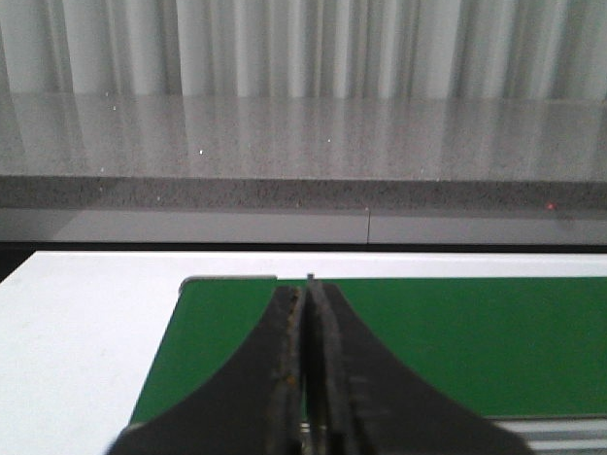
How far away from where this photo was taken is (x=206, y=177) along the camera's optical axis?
1.825 feet

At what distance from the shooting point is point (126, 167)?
58.2 centimetres

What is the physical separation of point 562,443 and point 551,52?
99.0cm

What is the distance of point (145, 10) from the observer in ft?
3.132

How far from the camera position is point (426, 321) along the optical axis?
34.9 centimetres

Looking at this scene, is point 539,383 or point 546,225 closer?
point 539,383

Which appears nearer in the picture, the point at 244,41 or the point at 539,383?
the point at 539,383

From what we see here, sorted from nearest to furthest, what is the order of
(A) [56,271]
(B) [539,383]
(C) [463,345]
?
(B) [539,383], (C) [463,345], (A) [56,271]

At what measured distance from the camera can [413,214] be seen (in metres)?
0.582

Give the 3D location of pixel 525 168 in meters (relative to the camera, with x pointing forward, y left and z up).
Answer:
(0.597, -0.278, 0.074)

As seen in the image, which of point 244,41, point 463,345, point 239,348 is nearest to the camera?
point 239,348

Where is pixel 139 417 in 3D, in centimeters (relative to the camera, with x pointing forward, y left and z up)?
(26.9, 9.0, -10.4)

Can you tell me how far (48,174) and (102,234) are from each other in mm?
94

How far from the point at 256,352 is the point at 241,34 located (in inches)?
38.83

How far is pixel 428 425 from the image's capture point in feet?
0.208

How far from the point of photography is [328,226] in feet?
1.939

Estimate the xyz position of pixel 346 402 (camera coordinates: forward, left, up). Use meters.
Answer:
(0.072, -0.006, -0.026)

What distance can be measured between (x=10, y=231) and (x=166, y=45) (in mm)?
570

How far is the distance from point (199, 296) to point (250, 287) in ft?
0.133

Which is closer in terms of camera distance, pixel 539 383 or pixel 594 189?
pixel 539 383

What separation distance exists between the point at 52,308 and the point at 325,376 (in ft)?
1.536

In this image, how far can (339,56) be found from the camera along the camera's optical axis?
101.1cm

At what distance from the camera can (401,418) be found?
6.5cm
